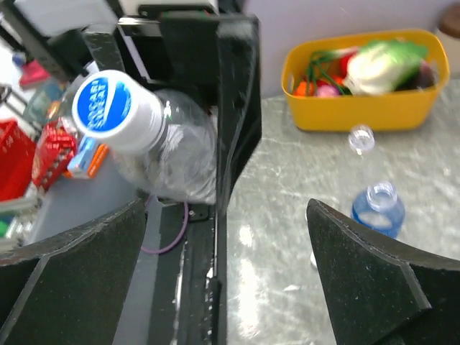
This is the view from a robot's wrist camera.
<question>If you guide a person facing the camera toward the white cap at pixel (116, 111) by clock directions, with 12 straight ahead, is it closer to 9 o'clock or 3 o'clock?
(A) 9 o'clock
(B) 3 o'clock</question>
<answer>B</answer>
<question>If the labelled bottle at pixel (136, 122) were knocked straight sideways toward the closer of the photo's left and right edges, which edge would it head for, left or right?
(A) left
(B) right</question>
<answer>A</answer>
